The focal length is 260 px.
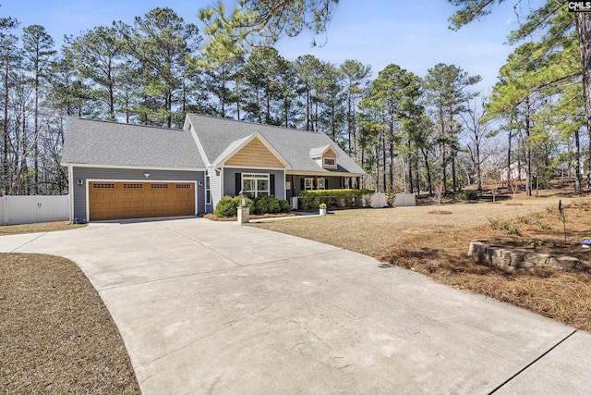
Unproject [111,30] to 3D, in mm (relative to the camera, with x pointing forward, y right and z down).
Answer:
(22812, -15867, -14396)

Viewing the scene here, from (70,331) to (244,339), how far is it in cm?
194

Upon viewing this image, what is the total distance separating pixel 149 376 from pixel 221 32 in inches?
240

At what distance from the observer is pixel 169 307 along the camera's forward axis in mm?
3568

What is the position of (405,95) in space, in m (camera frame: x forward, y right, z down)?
(28.09, 11.70, -10.77)

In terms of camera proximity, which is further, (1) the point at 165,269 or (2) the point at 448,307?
(1) the point at 165,269

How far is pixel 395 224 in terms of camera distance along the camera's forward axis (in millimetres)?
10797

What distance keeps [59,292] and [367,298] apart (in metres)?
4.61

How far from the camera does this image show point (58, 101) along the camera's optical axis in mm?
22625

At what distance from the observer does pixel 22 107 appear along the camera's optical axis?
21906 mm

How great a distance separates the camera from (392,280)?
180 inches

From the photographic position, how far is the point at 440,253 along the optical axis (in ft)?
19.4

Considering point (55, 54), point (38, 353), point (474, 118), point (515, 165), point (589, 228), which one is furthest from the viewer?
point (515, 165)

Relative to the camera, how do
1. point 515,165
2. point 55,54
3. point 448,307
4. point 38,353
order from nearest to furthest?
point 38,353 → point 448,307 → point 55,54 → point 515,165

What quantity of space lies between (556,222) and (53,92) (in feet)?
110

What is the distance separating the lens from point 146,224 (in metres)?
12.3

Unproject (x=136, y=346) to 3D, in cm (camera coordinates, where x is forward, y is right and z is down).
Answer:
(270, -163, 152)

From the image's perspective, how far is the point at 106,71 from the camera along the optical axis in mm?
23844

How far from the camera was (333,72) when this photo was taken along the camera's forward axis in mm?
31891

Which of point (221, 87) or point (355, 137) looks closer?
point (221, 87)

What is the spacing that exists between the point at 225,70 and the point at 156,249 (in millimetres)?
24677

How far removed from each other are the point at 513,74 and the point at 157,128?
19.5 meters

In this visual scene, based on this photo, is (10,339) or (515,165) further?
(515,165)
